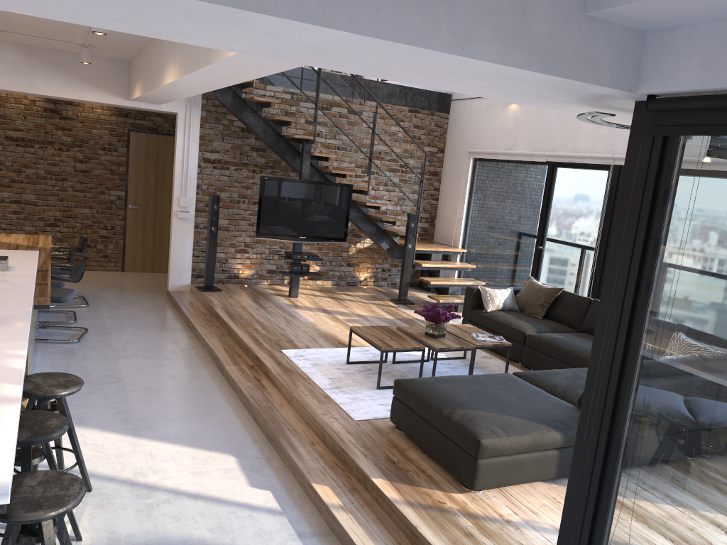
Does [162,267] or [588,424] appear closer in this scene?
[588,424]

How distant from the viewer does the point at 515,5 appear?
5.60ft

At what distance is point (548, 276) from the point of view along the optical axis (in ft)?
25.1

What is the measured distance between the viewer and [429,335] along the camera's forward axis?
18.0 feet

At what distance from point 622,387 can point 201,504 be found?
2.41 metres

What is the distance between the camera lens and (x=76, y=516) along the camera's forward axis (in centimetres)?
328

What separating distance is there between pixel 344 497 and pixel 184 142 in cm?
566

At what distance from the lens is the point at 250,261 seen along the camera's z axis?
8.58 metres

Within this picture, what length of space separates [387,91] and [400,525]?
6.91m

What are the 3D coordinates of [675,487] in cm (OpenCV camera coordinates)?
(99, 65, 200)

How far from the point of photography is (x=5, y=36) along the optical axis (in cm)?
647

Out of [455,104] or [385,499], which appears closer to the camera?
[385,499]

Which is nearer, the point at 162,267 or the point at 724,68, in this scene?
the point at 724,68

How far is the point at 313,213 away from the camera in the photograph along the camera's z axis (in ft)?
25.7

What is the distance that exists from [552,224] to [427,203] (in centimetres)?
245

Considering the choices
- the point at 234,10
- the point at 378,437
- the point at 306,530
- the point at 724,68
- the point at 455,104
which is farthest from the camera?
the point at 455,104

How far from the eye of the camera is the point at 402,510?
3296mm

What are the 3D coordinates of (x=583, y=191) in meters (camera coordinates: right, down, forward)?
(2.50, -1.03, 7.16)

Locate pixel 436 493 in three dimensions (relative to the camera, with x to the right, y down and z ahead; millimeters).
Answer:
(410, 1179, 3510)

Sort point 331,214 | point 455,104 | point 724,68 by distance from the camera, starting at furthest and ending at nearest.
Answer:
point 455,104 → point 331,214 → point 724,68

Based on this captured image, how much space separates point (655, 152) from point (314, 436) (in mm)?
2997

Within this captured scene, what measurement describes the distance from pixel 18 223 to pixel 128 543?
7.13 m

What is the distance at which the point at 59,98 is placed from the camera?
7.45 m
